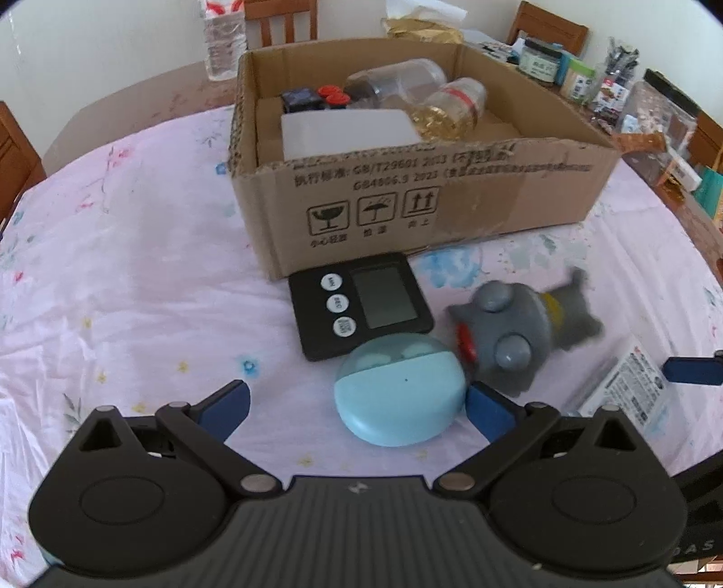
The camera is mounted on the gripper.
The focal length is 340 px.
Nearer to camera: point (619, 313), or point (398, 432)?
point (398, 432)

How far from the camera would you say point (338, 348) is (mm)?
160 mm

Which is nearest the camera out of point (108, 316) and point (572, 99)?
point (108, 316)

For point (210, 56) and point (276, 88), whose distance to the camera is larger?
point (210, 56)

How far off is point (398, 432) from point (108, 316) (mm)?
181 mm

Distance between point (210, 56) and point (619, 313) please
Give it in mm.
549 mm

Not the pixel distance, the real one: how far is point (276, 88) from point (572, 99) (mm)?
493 mm

